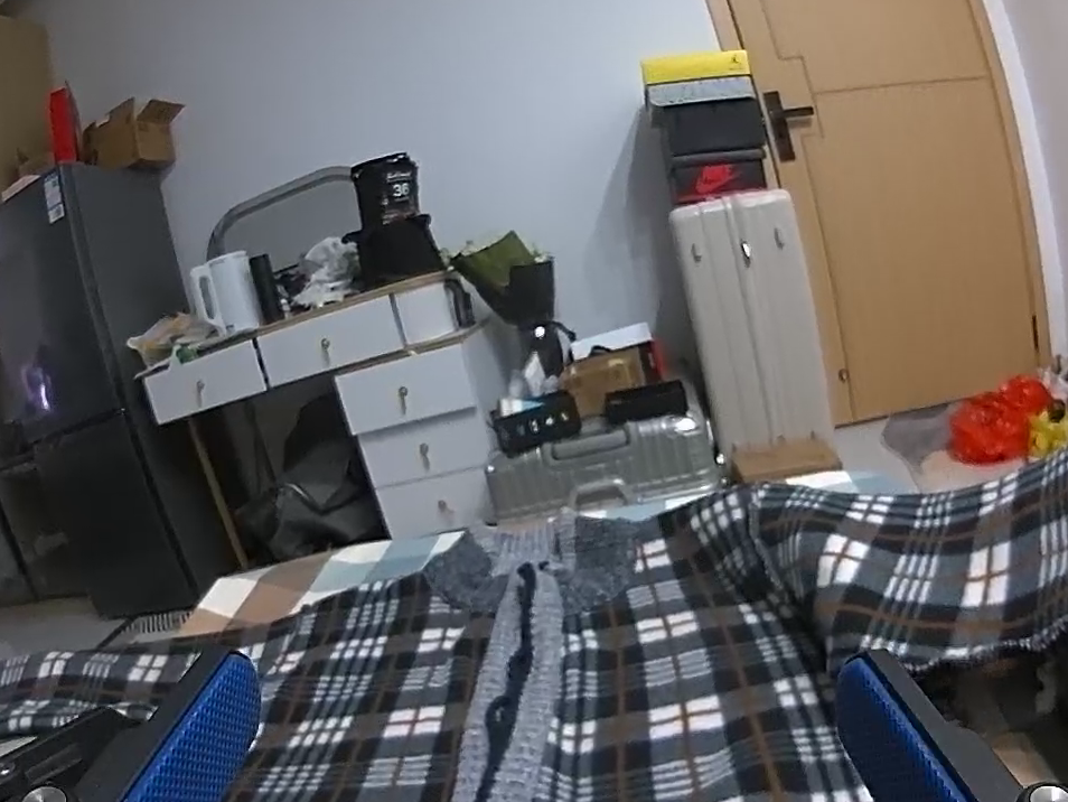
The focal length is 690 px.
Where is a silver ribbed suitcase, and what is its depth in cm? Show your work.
Location: (652, 459)
Endpoints: (491, 491), (713, 441)
Apparent span = √((713 - 491)² + (491 - 441)²) = 228 px
Actual span ≈ 46.2 cm
Depth = focal length · actual span / apparent span = 690 · 46.2 / 228 = 139.8 cm
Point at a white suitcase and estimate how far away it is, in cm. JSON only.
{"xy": [745, 272], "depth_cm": 141.6}
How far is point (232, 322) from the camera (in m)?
1.63
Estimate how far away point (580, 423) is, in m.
1.38
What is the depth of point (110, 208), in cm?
171.2
